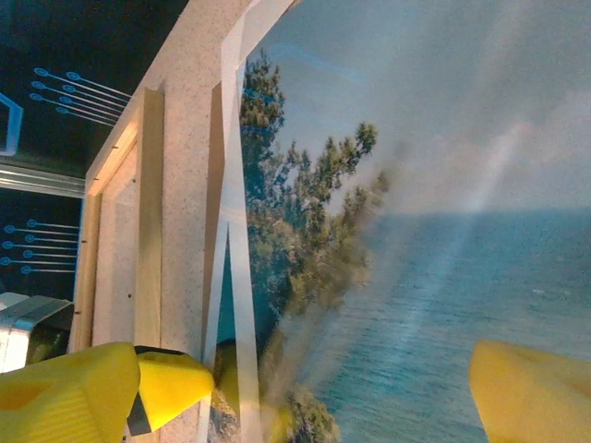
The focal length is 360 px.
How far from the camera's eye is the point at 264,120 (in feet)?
0.852

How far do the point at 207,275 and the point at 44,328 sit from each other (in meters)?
0.122

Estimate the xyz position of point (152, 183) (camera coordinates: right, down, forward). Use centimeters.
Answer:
(-16.5, -4.8, 41.4)

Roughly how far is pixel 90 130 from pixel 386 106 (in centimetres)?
68.9

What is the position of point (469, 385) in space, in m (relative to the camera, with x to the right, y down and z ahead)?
(0.062, 0.057, 0.128)

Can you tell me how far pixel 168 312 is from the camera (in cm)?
36.1

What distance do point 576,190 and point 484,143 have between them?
3.5 cm

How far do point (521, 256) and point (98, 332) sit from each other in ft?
2.074

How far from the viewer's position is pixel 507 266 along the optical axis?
0.408 feet

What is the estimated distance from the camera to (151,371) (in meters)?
0.259

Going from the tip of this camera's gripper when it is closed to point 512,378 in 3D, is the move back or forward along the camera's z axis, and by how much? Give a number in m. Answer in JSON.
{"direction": "back", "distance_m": 0.018}

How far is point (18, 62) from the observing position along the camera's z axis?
0.516 metres

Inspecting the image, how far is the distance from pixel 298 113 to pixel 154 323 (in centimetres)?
26.9

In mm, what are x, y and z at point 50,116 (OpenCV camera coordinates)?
(-443, -195, 643)

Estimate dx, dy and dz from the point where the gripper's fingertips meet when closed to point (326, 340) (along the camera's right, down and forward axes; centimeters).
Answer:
(1.4, 2.5, 9.3)

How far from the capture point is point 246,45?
296mm

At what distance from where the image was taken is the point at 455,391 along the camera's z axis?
0.435 ft

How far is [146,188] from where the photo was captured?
407 mm

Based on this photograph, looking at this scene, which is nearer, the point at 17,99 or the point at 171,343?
the point at 171,343

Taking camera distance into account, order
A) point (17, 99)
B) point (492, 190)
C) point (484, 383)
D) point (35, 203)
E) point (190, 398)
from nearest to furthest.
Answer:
point (484, 383) < point (492, 190) < point (190, 398) < point (17, 99) < point (35, 203)

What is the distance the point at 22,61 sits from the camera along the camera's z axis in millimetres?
515

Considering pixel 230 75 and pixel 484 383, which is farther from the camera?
pixel 230 75

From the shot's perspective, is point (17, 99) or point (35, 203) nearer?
point (17, 99)

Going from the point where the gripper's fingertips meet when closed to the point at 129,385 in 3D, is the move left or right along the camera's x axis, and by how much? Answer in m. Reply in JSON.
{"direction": "left", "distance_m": 0.043}

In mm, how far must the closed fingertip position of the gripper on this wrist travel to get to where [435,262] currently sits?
78

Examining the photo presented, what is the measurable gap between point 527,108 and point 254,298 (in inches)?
7.20

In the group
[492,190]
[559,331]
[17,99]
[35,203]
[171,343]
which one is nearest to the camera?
[559,331]
